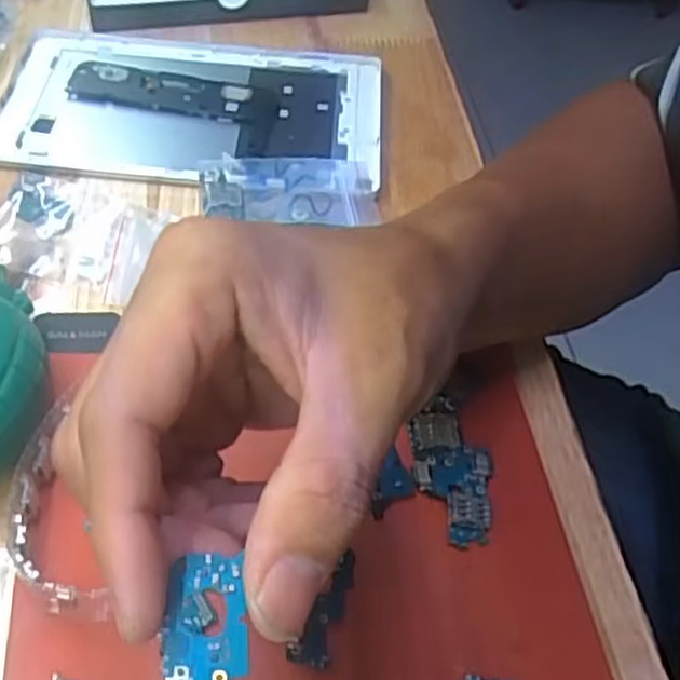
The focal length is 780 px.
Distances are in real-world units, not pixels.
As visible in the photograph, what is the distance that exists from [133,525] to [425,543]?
5.84 inches

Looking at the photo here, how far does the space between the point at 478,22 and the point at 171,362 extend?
167.8 cm

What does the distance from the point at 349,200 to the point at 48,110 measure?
6.86 inches

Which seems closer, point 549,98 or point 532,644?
point 532,644

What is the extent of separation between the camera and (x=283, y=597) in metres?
0.157

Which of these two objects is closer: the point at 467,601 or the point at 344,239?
the point at 344,239

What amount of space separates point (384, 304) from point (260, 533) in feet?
0.205

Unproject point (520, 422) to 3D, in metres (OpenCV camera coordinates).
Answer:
(0.069, 0.033, 0.321)

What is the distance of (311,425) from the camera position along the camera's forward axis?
0.567 feet

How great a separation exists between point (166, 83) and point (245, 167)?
0.284ft

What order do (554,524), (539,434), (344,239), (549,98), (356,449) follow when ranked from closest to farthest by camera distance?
(356,449)
(344,239)
(554,524)
(539,434)
(549,98)

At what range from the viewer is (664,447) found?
1.695ft

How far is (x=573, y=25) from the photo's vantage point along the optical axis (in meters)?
1.728

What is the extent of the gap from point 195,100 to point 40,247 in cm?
13.2

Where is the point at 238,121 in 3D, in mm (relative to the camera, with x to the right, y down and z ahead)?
(-57, -118, 429)

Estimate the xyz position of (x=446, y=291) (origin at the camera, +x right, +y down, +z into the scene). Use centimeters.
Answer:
(2.6, -1.2, 21.1)

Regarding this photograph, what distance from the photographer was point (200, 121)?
0.428 meters

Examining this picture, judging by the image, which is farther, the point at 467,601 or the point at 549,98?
the point at 549,98

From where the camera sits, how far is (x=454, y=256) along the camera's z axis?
22.9cm

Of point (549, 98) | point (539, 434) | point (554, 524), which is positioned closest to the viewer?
point (554, 524)

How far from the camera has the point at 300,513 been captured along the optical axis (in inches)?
6.36

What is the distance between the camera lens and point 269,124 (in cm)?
43.1

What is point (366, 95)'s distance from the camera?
17.94 inches
